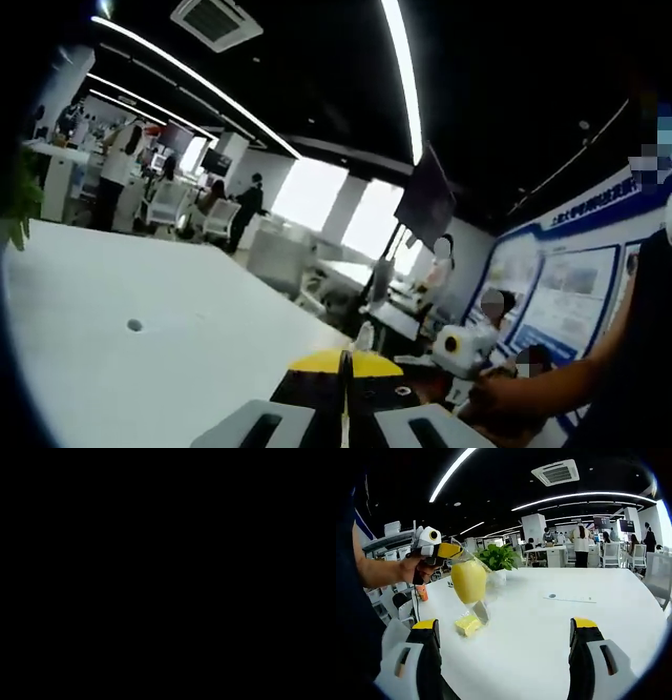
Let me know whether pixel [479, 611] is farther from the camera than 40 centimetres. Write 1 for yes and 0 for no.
0
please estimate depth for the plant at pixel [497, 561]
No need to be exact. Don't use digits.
Seventy-eight centimetres
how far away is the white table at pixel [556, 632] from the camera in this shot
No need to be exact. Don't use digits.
Thirty-one centimetres
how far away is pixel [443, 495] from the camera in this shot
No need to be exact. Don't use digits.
Two hundred twelve centimetres
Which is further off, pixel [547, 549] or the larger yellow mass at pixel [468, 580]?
Pixel [547, 549]
